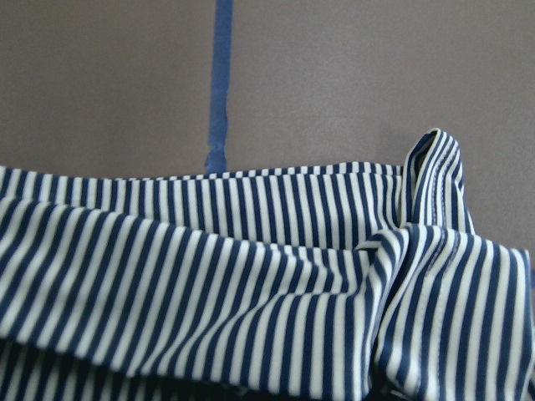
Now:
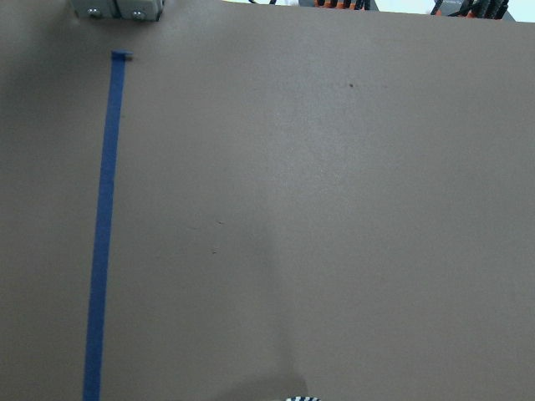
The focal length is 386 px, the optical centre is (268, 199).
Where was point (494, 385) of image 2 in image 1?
out of view
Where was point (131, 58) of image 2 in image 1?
out of view
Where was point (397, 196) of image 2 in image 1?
out of view
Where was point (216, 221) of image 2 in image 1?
out of view
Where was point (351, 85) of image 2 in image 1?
out of view
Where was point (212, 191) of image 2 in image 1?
out of view
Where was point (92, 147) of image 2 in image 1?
out of view
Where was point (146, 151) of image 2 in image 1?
out of view
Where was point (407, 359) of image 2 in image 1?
out of view
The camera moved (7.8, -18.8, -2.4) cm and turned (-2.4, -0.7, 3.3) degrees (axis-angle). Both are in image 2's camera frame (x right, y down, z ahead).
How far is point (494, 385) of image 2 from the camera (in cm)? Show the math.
Same point in image 1: out of view, so can't triangulate
Depth by eye ≈ 26.4 cm
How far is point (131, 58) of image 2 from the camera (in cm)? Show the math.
Same point in image 1: out of view, so can't triangulate
Depth by eye ≈ 30.1 cm
